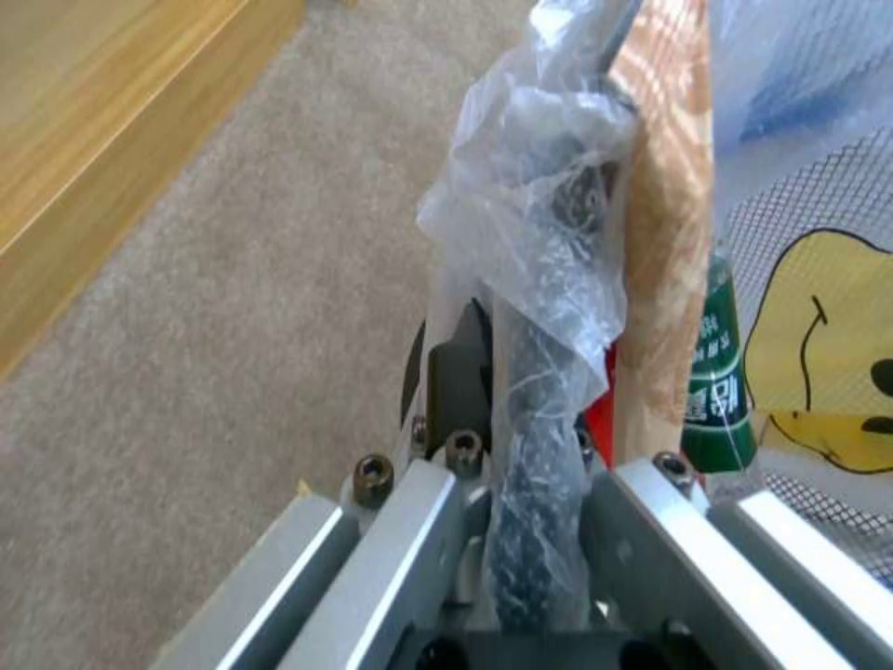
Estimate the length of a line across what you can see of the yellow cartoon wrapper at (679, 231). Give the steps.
Physical span ≈ 1.8 cm
Edges: (625, 231), (711, 231)
Span in pixels = 711 - 625 = 86 px
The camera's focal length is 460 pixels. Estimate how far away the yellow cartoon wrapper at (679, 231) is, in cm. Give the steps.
Distance = focal length · physical span / span in pixels = 460 · 1.8 / 86 = 9.6 cm
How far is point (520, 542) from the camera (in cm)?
9.8
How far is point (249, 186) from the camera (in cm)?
54.0
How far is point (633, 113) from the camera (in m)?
0.097
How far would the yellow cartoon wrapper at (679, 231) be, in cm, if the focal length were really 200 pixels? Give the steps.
Distance = focal length · physical span / span in pixels = 200 · 1.8 / 86 = 4.2 cm
